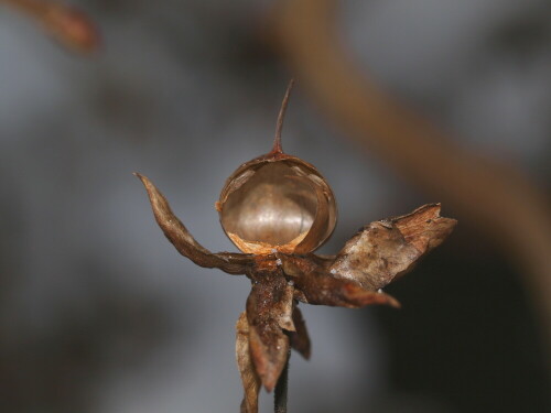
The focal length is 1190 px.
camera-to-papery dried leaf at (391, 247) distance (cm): 7
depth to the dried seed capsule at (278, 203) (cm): 7
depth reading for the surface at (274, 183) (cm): 7
